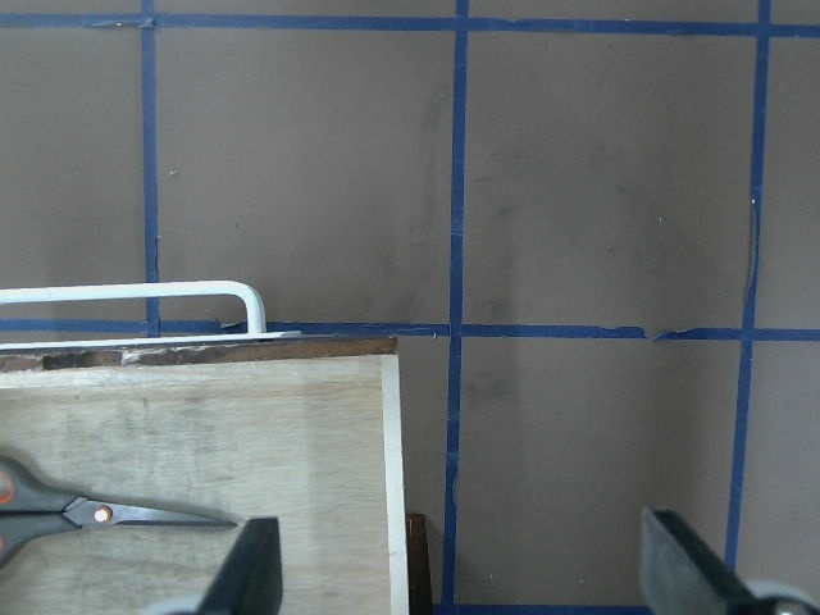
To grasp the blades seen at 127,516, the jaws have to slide left.
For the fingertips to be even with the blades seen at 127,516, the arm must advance 18.8 centimetres.
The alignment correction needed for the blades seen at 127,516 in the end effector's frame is 18.6 centimetres to the left and 8.8 centimetres down.
